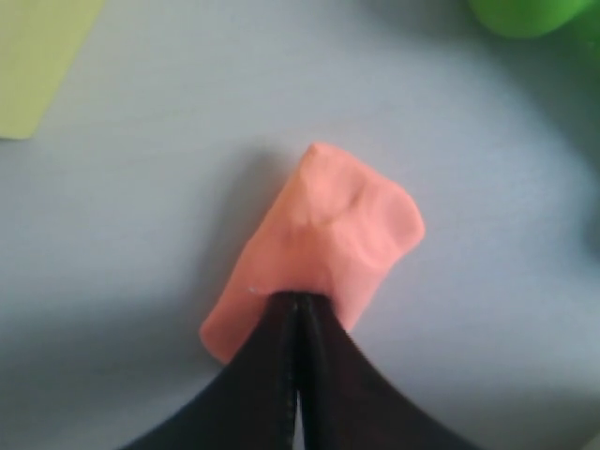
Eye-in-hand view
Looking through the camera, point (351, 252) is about 4.2 in away.
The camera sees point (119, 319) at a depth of 4.7 in.
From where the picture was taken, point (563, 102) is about 5.3 in away.
